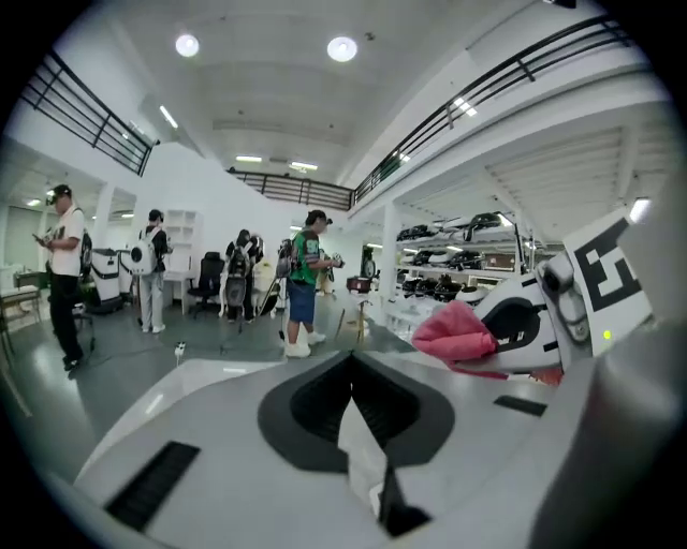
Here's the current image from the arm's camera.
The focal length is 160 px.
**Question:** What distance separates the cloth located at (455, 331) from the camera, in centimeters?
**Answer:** 13.0 cm

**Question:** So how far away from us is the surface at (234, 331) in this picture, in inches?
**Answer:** 84.0 in

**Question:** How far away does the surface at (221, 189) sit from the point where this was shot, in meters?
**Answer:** 2.595 m

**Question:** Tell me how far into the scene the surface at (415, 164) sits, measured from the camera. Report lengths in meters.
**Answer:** 2.076 m

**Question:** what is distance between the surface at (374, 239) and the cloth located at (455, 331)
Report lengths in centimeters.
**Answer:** 551.2 cm

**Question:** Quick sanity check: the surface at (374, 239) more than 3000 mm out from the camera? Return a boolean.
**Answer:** true

